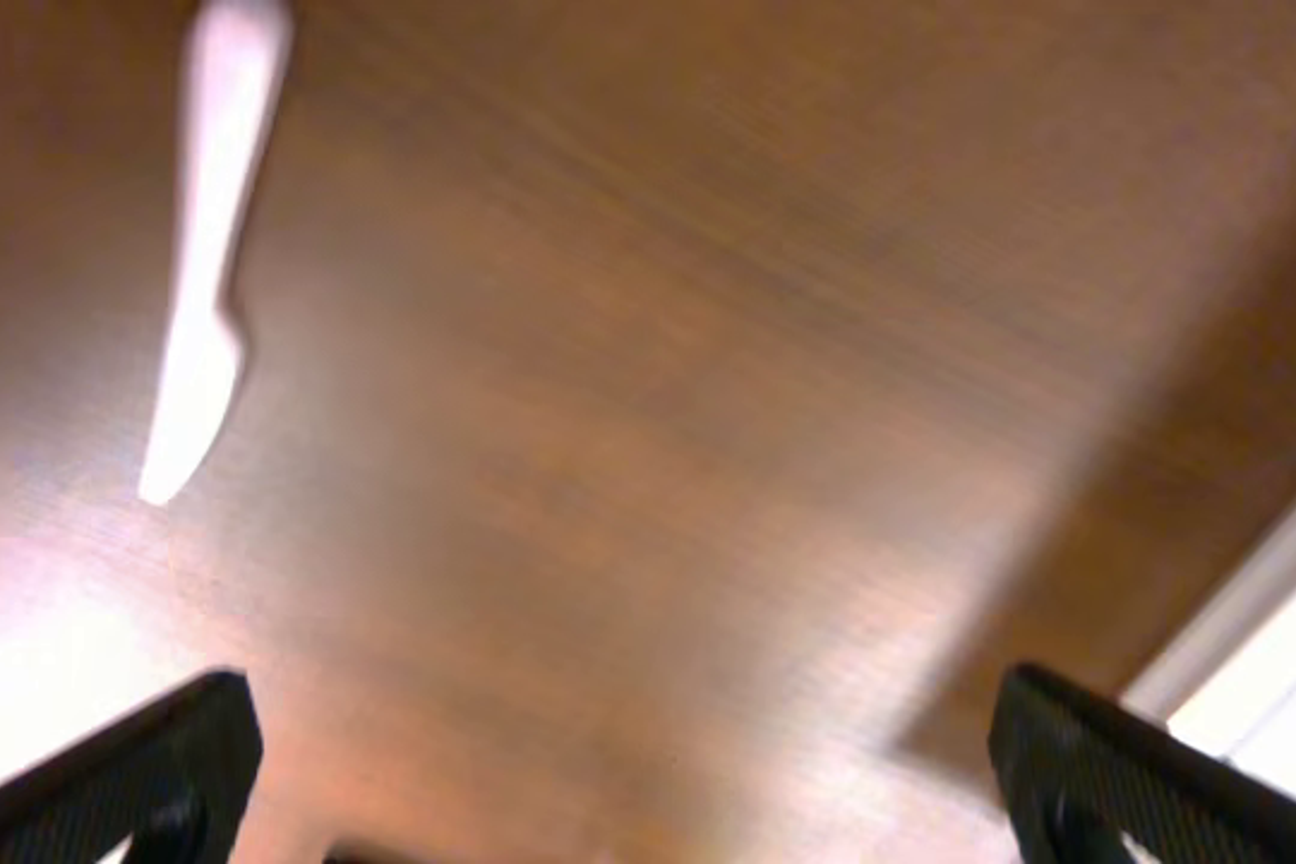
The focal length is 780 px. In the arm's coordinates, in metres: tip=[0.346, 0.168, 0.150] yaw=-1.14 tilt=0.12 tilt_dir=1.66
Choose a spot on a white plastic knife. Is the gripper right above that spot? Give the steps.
White plastic knife: pixel (253, 34)
Going straight down, the gripper lands at: (690, 335)
Gap right in the image ≈ -0.122 m
Gap up in the image ≈ 0.084 m
Image right, in the arm's axes = (cos(yaw), sin(yaw)) = (cos(-1.14), sin(-1.14)) = (0.418, -0.909)
Image up, in the arm's axes = (-sin(yaw), cos(yaw)) = (0.909, 0.418)
Move = gap right * image right + gap up * image up = -0.122 * (0.418, -0.909) + 0.084 * (0.909, 0.418) = (0.025, 0.146) m
Goal = tip + move = (0.346, 0.168) + (0.025, 0.146) = (0.371, 0.314) m
Distance to move = sqrt(0.025^2 + 0.146^2) = 0.148 m
Lined up (within 0.02 m)? 0.148 >= 0.02, so no
